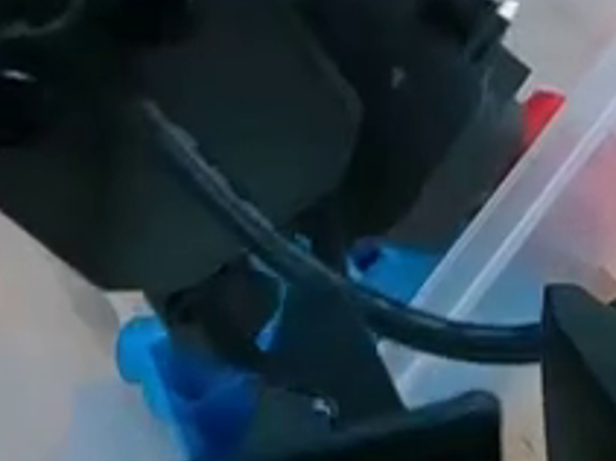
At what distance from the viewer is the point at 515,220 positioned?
0.259 metres

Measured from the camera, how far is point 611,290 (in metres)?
0.356

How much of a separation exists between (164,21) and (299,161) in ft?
0.124

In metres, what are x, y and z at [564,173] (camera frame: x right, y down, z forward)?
(0.074, -0.016, 0.265)

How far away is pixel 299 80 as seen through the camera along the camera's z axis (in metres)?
0.165

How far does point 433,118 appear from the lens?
0.211 m

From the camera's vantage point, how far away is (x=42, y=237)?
0.545 feet

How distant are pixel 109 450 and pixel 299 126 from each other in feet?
0.909

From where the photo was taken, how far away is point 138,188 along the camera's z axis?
0.167 meters

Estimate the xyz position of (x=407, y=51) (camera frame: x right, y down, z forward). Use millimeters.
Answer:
(23, -41, 212)

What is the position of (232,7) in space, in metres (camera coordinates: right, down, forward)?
(-0.012, -0.036, 0.153)

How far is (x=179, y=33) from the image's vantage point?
0.502 feet

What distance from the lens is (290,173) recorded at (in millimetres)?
176

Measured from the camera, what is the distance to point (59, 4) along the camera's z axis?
0.475ft
